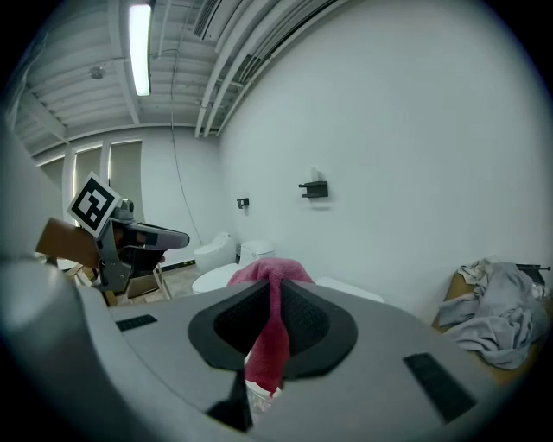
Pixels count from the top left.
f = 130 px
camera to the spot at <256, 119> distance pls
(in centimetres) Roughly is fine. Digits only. 125
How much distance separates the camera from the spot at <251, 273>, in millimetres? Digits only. 113
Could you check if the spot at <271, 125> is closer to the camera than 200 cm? Yep
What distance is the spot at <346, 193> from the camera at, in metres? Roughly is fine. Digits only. 0.68
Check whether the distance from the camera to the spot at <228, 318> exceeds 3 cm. Yep
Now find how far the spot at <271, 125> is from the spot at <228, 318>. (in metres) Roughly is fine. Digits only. 1.38
